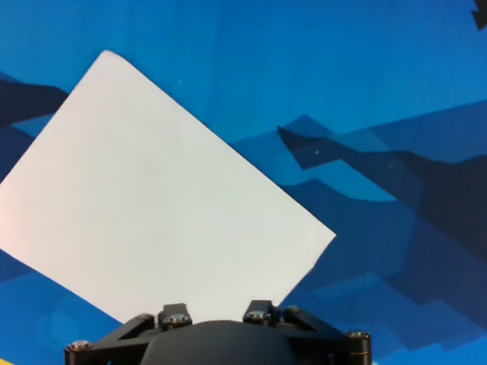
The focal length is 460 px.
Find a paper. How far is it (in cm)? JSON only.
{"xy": [131, 207], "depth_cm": 44.9}
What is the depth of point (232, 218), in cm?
47.0
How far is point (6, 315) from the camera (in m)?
0.457
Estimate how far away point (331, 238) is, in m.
0.495
